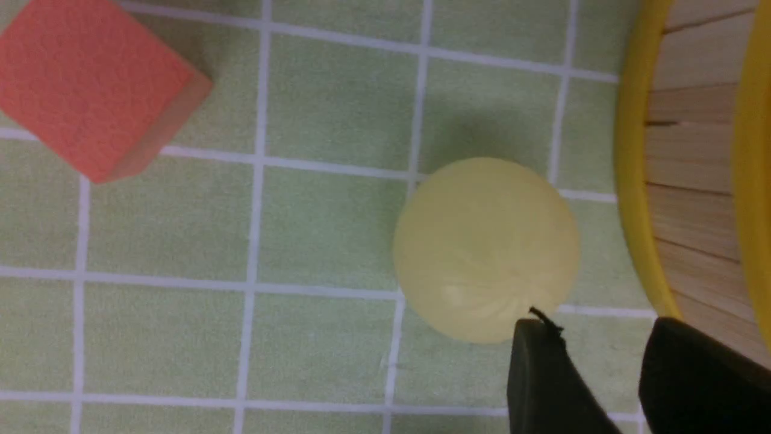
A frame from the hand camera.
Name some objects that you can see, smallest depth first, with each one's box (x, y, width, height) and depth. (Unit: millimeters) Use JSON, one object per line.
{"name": "red block", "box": [0, 0, 212, 183], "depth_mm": 124}
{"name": "pale yellow round object", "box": [393, 158, 187, 185], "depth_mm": 151}
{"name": "yellow wooden basket", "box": [615, 0, 156, 368], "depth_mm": 156}

